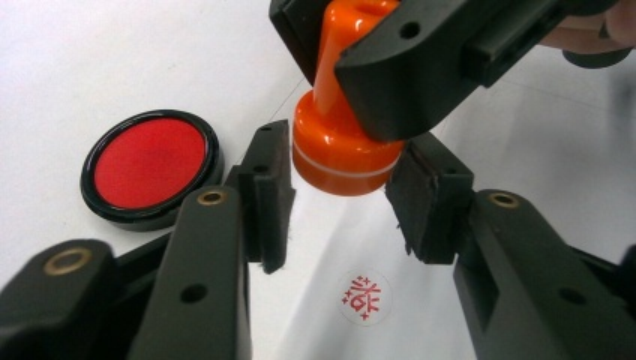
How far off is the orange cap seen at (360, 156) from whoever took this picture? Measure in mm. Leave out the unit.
79
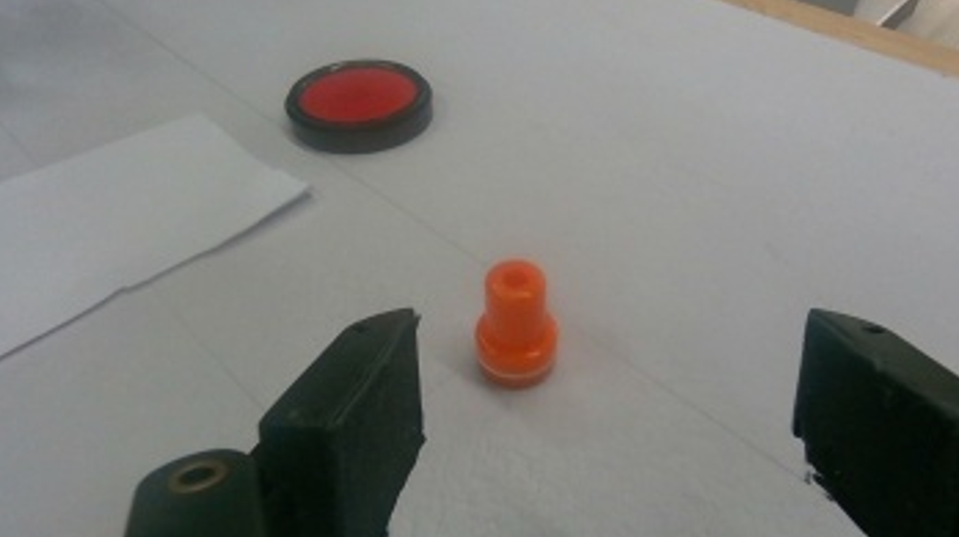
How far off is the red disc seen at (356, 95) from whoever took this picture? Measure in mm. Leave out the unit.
290
